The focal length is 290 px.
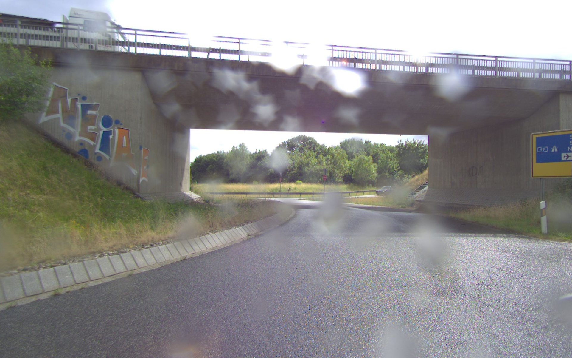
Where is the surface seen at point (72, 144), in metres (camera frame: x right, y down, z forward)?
(-8.85, -1.46, 12.02)

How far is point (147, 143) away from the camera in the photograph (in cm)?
1373

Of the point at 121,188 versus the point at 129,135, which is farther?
the point at 129,135

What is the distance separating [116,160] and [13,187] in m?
4.87

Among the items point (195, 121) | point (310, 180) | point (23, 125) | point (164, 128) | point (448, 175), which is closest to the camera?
point (23, 125)

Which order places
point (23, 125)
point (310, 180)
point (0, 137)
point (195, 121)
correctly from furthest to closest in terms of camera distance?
point (310, 180)
point (195, 121)
point (23, 125)
point (0, 137)

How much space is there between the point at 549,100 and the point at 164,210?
20065 mm

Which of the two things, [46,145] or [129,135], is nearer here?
[46,145]

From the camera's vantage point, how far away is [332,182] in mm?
61897

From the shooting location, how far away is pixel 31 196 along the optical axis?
733 cm

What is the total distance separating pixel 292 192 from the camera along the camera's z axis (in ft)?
163

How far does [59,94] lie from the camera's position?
1196 centimetres

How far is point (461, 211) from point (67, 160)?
1813 cm

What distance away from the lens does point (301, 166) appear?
6939 centimetres

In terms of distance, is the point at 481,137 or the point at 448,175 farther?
the point at 448,175

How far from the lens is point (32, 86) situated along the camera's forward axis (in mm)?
9832

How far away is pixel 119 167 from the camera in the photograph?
12335 mm

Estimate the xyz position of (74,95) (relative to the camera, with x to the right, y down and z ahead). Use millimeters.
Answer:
(-8772, -3382, 12011)

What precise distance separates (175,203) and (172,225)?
11.1 ft

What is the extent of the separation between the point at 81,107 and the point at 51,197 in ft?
19.2

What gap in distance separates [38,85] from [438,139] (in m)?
26.2

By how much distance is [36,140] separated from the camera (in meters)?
10.0

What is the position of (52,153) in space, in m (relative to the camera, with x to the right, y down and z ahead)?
(-7.88, -0.89, 9.81)
